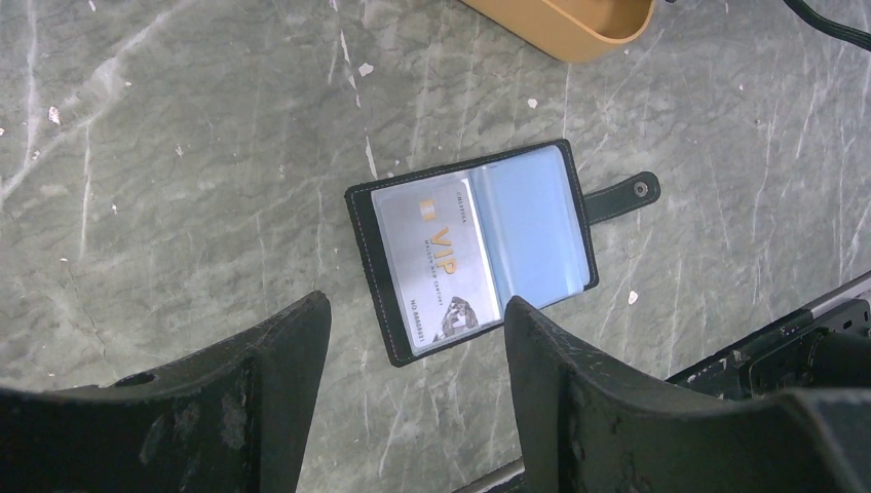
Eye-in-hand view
What's the distance from my viewpoint to the silvery credit card? [centimeters]
Around 25.2 centimetres.
Compute the real length of the silvery credit card. [centimeters]
Around 9.3 centimetres.
Please tell me the depth of the orange oval dish as seen from the camera. [centimeters]
Around 25.7 centimetres.
